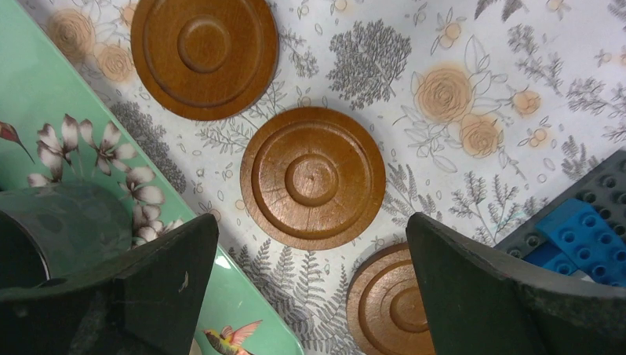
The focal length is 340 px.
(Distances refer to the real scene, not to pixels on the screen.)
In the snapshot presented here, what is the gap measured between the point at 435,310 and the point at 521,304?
0.052 m

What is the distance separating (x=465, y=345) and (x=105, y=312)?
90 millimetres

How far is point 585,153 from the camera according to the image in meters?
0.242

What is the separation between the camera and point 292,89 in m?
0.253

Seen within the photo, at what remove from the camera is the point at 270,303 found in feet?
0.897

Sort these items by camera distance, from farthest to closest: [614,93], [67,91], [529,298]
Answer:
1. [67,91]
2. [614,93]
3. [529,298]

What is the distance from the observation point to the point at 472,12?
9.14 inches

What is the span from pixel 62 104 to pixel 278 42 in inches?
7.15

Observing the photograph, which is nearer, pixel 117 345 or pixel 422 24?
pixel 117 345

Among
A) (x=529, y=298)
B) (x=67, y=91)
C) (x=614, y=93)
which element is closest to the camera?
(x=529, y=298)

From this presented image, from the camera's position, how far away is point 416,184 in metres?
0.258

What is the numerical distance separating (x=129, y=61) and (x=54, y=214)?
125 millimetres

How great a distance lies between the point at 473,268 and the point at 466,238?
0.023 meters

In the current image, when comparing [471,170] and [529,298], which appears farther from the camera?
[471,170]

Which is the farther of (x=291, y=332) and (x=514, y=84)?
(x=291, y=332)

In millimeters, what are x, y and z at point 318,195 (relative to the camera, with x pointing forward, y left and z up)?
(260, -5, -14)

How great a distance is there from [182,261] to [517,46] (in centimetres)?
25.2

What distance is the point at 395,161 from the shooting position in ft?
0.839

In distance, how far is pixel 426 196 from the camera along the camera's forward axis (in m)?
0.259

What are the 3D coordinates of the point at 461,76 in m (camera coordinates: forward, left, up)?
(0.241, -0.106, 0.072)

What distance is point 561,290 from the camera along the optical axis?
6.2 centimetres

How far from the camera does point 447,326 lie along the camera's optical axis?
10.5 cm

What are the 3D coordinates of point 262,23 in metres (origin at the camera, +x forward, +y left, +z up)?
(0.237, 0.035, 0.108)
